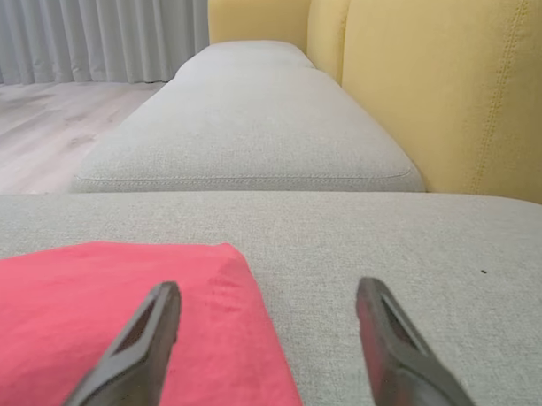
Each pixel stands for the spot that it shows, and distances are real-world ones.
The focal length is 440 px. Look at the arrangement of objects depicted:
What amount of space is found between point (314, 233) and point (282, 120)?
45.8cm

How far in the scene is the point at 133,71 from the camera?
3.651m

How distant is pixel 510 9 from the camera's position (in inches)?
21.92

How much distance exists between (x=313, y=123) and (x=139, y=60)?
10.507 ft

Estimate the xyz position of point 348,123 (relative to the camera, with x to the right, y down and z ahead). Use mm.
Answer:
(141, -142, 824)

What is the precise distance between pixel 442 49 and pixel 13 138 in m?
2.039

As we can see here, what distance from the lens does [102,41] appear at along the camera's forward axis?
3560mm

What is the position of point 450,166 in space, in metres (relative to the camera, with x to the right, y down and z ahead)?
(0.264, -0.052, 0.662)

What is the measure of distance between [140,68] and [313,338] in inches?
147.37

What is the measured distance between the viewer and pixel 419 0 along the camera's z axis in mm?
827

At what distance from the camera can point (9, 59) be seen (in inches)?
141.86

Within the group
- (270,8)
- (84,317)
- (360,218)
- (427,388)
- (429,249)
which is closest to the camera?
(427,388)

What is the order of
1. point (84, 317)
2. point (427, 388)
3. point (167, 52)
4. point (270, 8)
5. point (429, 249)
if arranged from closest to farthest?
point (427, 388) → point (84, 317) → point (429, 249) → point (270, 8) → point (167, 52)

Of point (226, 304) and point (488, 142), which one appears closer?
point (226, 304)

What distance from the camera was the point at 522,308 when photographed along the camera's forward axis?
28.1cm

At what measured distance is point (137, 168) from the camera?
65.0cm

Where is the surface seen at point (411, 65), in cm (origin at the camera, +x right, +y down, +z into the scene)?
(25.9, -25.0, 84.9)

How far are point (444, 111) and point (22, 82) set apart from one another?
386.7cm

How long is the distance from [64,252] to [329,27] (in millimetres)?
1753

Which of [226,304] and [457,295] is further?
[457,295]

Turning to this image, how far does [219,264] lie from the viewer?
0.246 meters

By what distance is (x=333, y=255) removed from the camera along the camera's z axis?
333 mm

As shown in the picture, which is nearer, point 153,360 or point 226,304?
point 153,360
